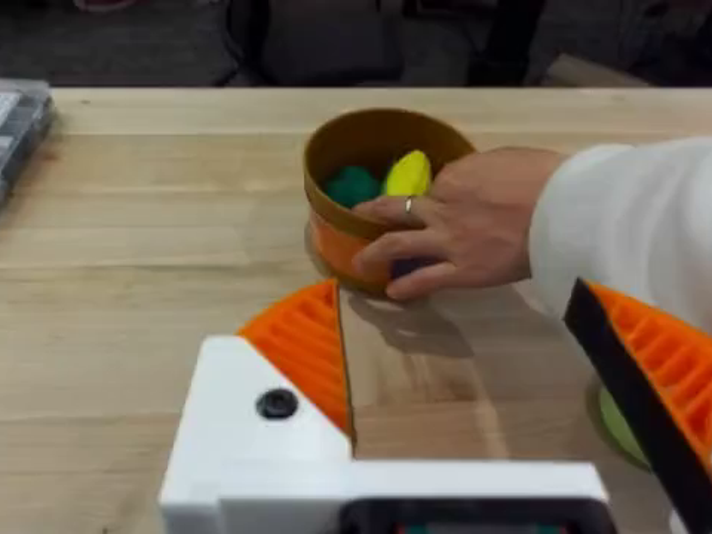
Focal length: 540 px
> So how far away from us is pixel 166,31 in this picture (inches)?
81.5 inches
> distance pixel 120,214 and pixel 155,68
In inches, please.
70.4 inches
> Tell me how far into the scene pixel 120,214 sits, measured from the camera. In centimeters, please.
45.1 centimeters
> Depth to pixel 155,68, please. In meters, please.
2.002 meters
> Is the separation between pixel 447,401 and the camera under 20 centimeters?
No
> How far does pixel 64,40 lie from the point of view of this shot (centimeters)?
200.8 centimeters
